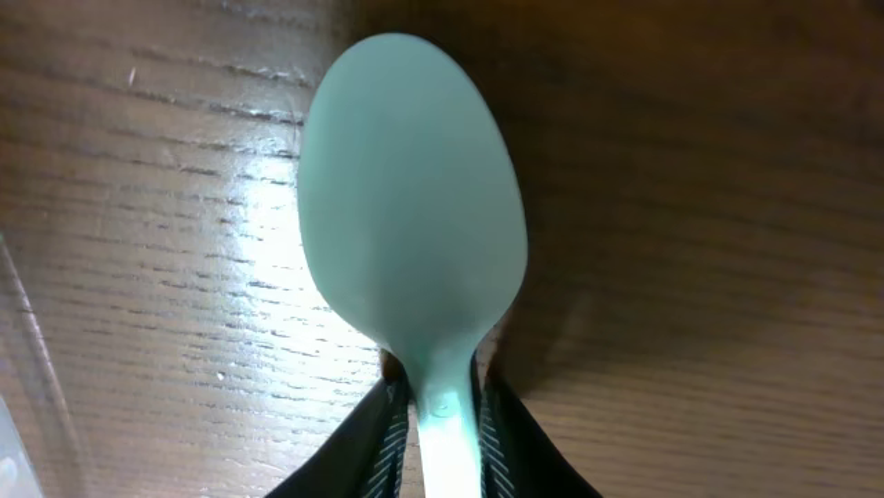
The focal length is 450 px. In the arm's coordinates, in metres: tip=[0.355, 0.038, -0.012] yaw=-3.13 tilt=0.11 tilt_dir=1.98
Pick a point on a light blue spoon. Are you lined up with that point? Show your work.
Light blue spoon: at (409, 201)
Spot straight below the gripper: (437, 411)
Gap right in the image: about -0.004 m
Gap up in the image: about 0.048 m
Image right, in the arm's axes = (cos(yaw), sin(yaw)) = (cos(-3.13), sin(-3.13)) = (-1.000, -0.012)
Image up, in the arm's axes = (-sin(yaw), cos(yaw)) = (0.012, -1.000)
Move = gap right * image right + gap up * image up = -0.004 * (-1.000, -0.012) + 0.048 * (0.012, -1.000) = (0.005, -0.048) m
Target = tip + move = (0.355, 0.038) + (0.005, -0.048) = (0.360, -0.010) m
Distance to move = sqrt(0.005^2 + (-0.048)^2) = 0.048 m
Lined up (within 0.02 m)? 0.048 >= 0.02, so no
